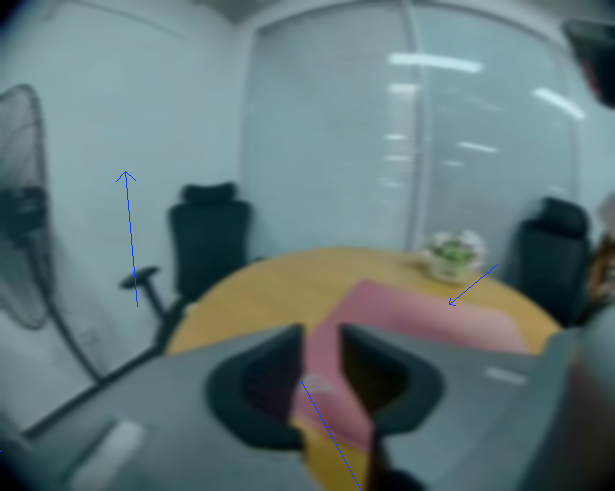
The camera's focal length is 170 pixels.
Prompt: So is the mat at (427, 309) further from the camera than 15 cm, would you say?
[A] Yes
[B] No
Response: A

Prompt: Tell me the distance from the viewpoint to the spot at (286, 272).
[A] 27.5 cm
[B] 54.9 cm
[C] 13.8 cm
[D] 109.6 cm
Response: B

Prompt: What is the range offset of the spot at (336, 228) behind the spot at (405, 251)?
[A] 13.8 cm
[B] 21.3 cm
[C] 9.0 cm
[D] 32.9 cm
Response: A

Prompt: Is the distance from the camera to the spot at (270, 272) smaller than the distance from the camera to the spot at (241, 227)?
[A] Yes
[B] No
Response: A

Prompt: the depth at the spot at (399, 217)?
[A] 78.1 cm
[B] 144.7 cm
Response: A

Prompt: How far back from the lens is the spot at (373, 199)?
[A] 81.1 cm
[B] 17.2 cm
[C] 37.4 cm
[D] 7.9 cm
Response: A

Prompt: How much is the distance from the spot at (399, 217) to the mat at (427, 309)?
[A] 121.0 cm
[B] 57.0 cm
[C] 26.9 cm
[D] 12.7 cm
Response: B

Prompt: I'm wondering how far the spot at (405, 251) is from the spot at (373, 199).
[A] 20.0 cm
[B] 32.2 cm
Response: B

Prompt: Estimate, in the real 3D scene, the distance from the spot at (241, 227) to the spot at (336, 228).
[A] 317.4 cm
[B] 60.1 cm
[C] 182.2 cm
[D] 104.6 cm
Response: B

